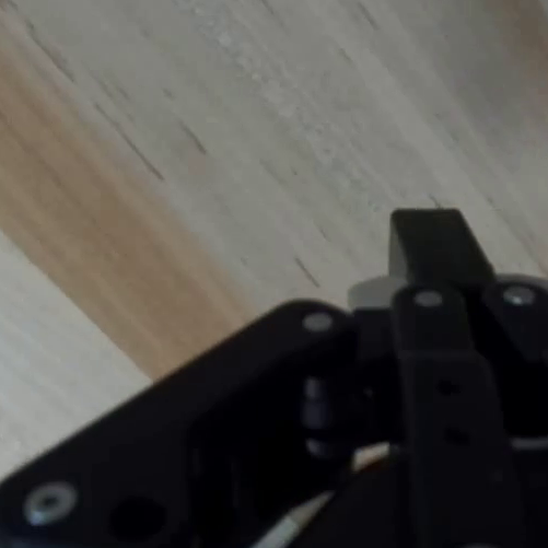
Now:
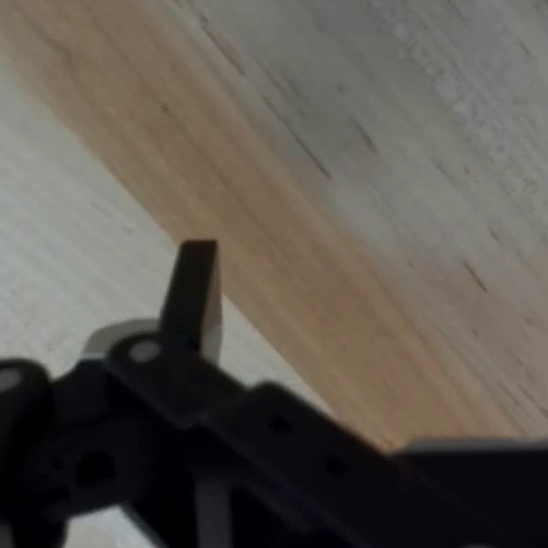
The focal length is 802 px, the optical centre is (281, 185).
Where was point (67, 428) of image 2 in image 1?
on the gripper
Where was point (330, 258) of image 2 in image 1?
[166, 257]
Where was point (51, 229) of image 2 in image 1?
out of view
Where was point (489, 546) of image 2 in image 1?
on the gripper
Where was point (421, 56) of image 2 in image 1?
[246, 63]
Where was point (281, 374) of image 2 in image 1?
[123, 368]
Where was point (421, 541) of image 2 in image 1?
on the gripper
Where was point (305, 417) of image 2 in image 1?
on the gripper
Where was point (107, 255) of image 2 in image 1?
out of view
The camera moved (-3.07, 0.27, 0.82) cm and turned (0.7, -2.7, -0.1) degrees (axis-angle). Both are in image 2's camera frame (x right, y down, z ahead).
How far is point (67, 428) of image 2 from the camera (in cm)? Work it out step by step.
In image 1: it moves with the camera, so can't triangulate
Depth by eye ≈ 11.0 cm
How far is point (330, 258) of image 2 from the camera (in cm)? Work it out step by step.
In image 1: (166, 257)
Lens distortion: small
Corrected for the turn = (166, 257) rotated by (-0.7, 2.7, 0.1) degrees = (204, 266)
Disparity in x = 204 − 330 = -126 px
Pixels from centre = 204 − 281 = -77 px
Depth = (focal length × move right − pixels from centre × move ahead) ÷ disparity = (802 × (-3.07) − (-77) × 0.82) ÷ (-126) = (-2462.14 − (-63.14)) ÷ (-126) = -2399 ÷ (-126) = 19.0 cm
